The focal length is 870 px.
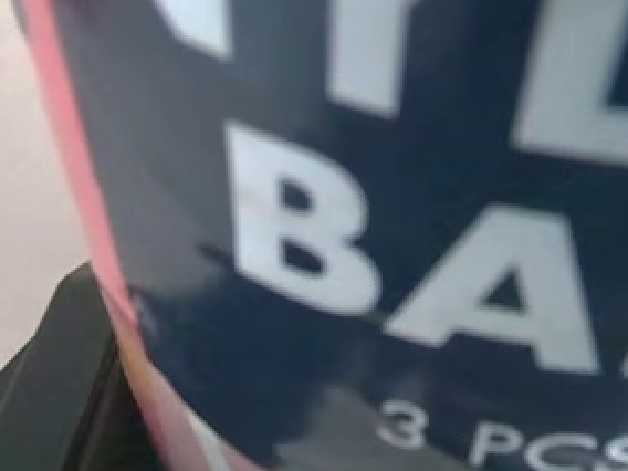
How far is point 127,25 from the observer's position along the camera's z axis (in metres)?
0.047

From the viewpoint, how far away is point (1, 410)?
64 millimetres

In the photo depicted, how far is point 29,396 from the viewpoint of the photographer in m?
0.064

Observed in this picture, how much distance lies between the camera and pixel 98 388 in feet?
0.211

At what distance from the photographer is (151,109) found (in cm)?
4.9

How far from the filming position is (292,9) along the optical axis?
41mm
